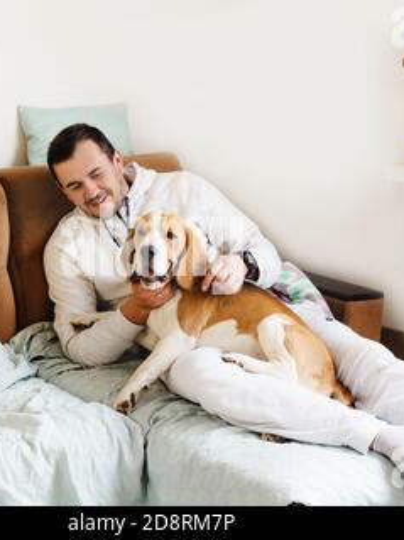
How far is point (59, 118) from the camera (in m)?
2.779
